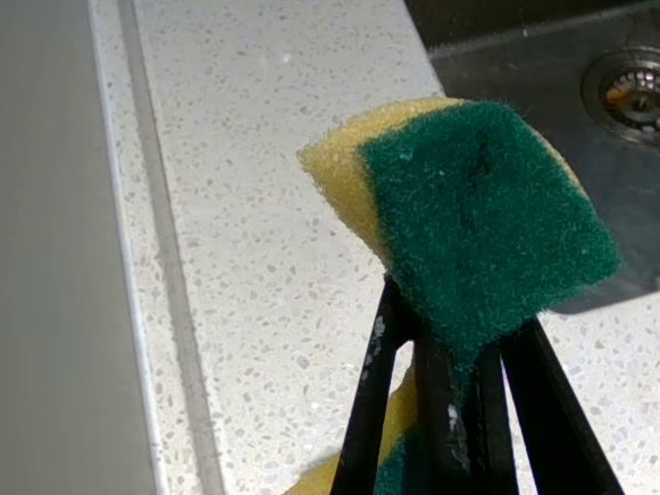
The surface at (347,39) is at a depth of 41.5 centimetres.
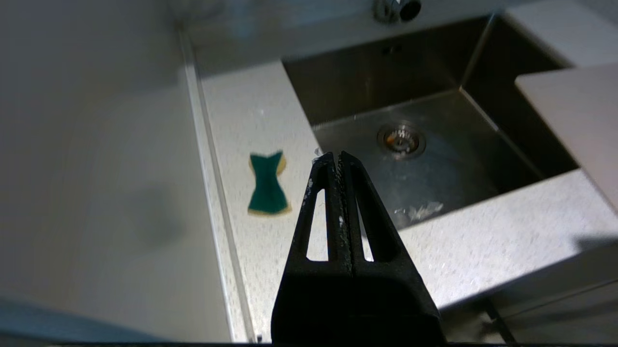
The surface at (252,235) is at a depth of 39.3 centimetres.
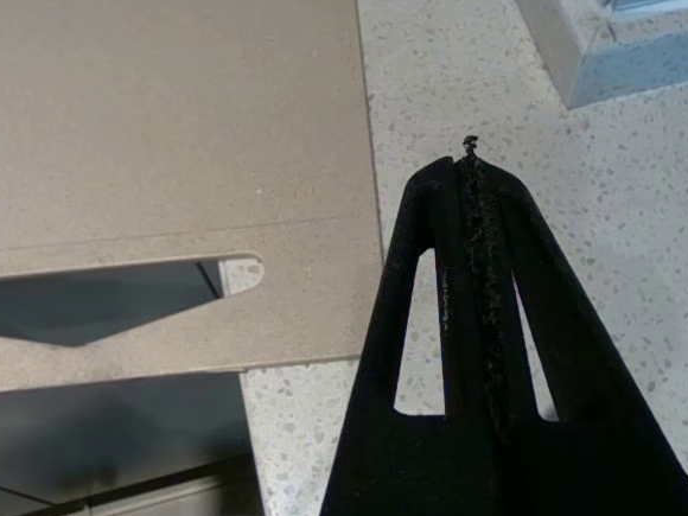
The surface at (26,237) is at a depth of 33.7 centimetres.
